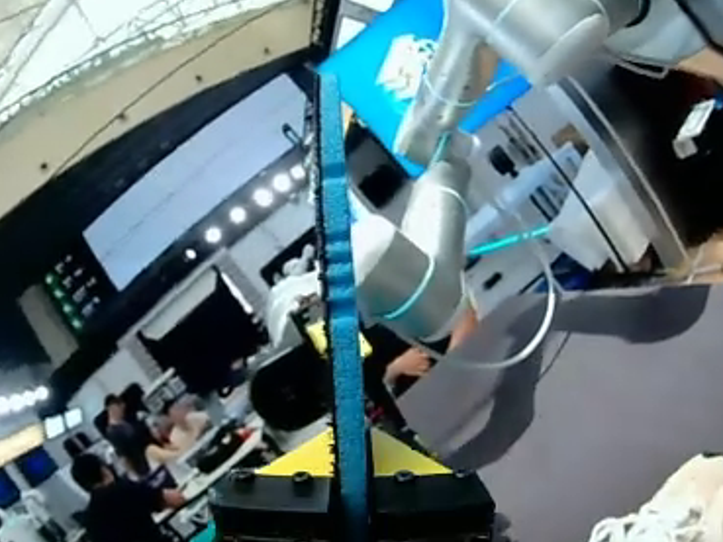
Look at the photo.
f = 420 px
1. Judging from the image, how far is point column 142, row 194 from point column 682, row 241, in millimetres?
Somewhere around 6633 millimetres.
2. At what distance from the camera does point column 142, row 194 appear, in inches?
I'd estimate 228 inches.
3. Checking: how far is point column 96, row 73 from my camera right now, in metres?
The depth is 4.38 metres.
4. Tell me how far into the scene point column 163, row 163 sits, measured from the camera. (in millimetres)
5848 millimetres from the camera.
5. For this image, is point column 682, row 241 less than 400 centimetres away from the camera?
Yes.
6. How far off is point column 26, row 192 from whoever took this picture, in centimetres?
Its depth is about 428 centimetres.
